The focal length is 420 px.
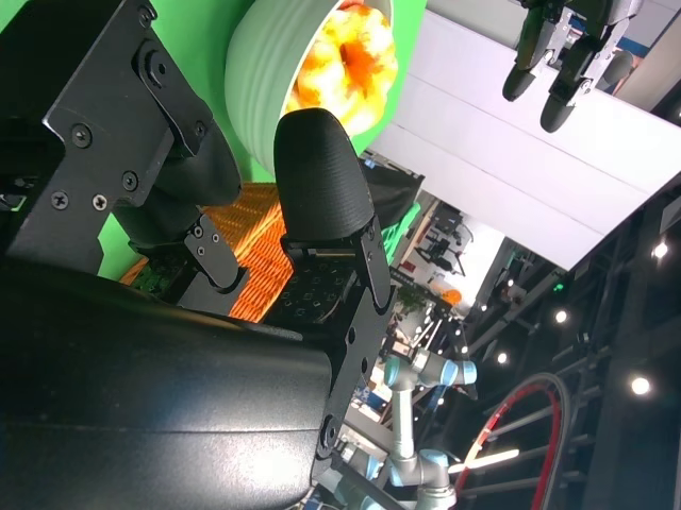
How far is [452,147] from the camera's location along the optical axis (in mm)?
2675

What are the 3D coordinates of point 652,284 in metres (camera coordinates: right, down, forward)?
(2.845, 0.280, 3.790)

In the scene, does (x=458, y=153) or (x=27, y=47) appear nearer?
(x=27, y=47)

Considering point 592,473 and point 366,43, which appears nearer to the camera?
point 366,43

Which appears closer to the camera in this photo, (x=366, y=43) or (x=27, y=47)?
(x=27, y=47)

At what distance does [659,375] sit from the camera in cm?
317.4

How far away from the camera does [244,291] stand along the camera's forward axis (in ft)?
1.843

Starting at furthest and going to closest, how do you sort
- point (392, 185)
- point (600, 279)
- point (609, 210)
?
point (600, 279), point (609, 210), point (392, 185)

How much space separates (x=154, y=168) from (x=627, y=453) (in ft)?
12.972

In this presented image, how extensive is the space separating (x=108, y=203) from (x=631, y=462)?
390.7cm

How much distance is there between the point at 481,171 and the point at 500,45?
2.490ft

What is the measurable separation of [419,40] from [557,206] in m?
1.285

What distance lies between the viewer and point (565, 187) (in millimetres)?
2403

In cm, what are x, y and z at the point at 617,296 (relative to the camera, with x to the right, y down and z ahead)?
(283.6, 44.9, 427.3)

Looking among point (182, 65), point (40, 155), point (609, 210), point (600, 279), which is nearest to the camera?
point (40, 155)

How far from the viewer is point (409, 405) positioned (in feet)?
5.078

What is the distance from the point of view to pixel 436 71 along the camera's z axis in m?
2.439

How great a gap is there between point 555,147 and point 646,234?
2835 millimetres

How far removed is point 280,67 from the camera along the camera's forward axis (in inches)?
12.91

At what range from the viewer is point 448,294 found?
3.272 m

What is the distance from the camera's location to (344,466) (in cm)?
88.8

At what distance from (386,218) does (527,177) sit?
163.1cm

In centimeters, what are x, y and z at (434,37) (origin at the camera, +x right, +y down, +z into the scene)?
(50.4, -123.3, 233.3)
